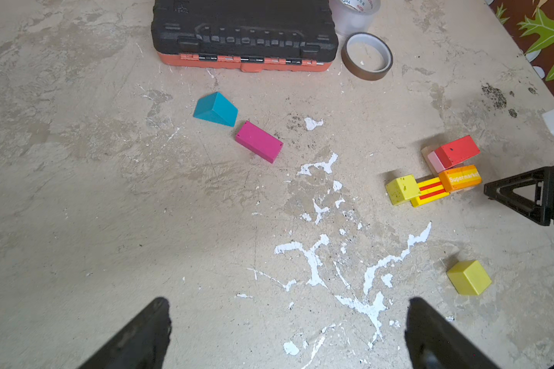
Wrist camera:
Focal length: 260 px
<question>If the magenta block seen at <252, 137> and the red block seen at <461, 149> swapped places, on which side of the red block seen at <461, 149> would the magenta block seen at <252, 137> then be in the image, left or right?</question>
<answer>Right.</answer>
<question>If the hand sits mid-frame, which side of it, right or left, has more room to spare because of the red block seen at <461, 149>?</question>
<answer>Left.</answer>
<question>Which half of the photo could be discarded by mistake without losing the yellow cube seen at <469, 278>, left or right?</question>
<answer>Left.</answer>
<question>If the gripper ignored the item closer to the image's bottom edge, which of the yellow cube seen at <469, 278> or the red block seen at <461, 149> would it pick?</question>
<answer>The red block.</answer>
